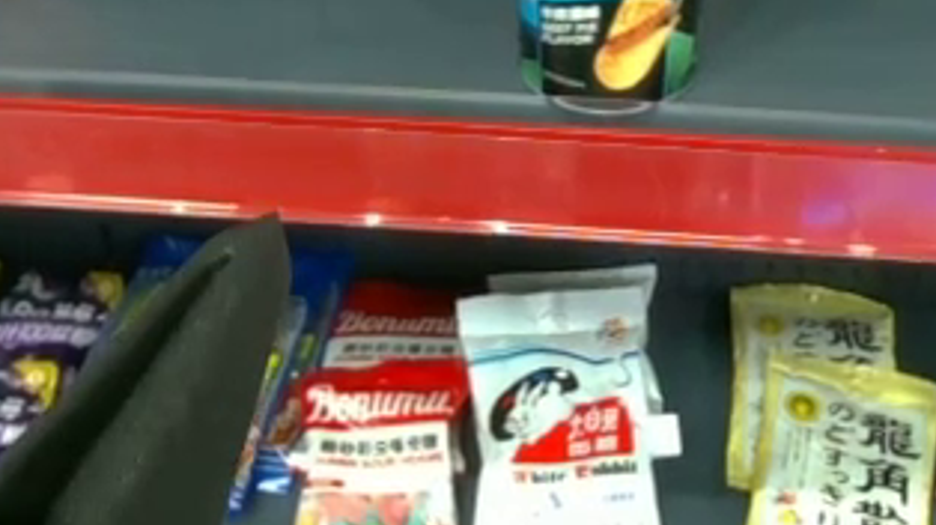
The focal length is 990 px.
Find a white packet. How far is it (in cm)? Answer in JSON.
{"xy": [549, 344], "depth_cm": 74.8}
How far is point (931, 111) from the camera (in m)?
0.353
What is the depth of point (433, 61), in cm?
37.2
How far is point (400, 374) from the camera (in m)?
0.744
